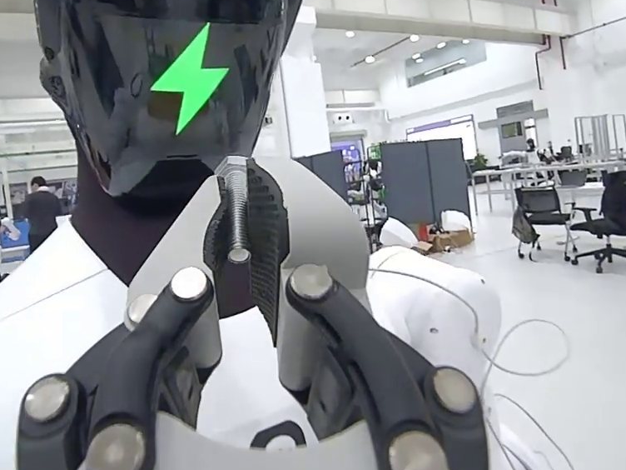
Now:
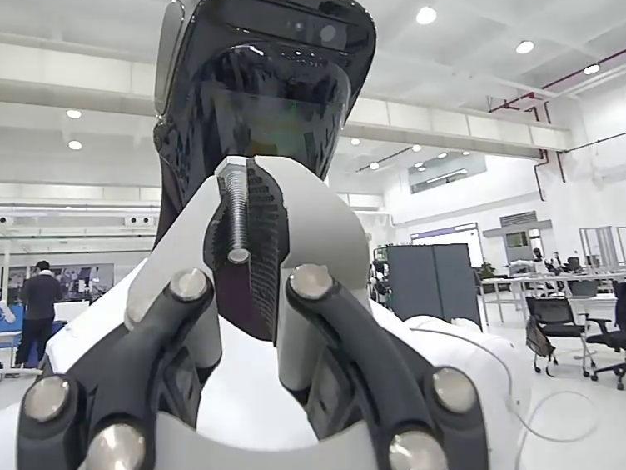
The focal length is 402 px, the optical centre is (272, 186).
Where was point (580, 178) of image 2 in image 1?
[581, 65]
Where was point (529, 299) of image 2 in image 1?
[518, 190]
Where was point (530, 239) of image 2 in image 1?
[525, 129]
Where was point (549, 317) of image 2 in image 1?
[537, 207]
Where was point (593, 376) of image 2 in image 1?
[574, 260]
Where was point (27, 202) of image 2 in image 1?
[14, 118]
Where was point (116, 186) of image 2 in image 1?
hidden
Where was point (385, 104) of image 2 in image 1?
out of view
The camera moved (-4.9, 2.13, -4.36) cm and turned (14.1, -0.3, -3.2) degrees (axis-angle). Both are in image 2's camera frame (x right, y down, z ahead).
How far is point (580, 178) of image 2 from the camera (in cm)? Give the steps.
Same point in image 1: (581, 65)
Lens distortion: too large to triangulate
Depth by eye: about 586.8 cm
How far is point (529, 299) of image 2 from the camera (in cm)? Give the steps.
Same point in image 1: (518, 190)
Lens distortion: too large to triangulate
Depth by eye: about 342.0 cm
